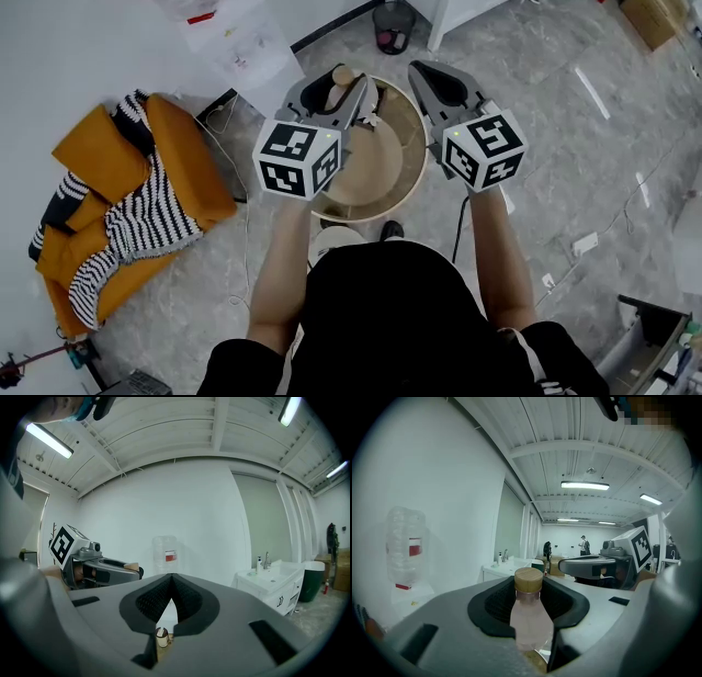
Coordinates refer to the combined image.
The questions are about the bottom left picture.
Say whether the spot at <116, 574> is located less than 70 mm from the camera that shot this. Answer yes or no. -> No
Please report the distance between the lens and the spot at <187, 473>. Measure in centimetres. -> ~115.9 cm
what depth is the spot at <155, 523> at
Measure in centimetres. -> ~112.9 cm
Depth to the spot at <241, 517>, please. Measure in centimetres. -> ~93.8 cm
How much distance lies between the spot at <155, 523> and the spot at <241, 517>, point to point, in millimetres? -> ~1214 mm
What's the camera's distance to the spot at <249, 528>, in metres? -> ~1.016 m
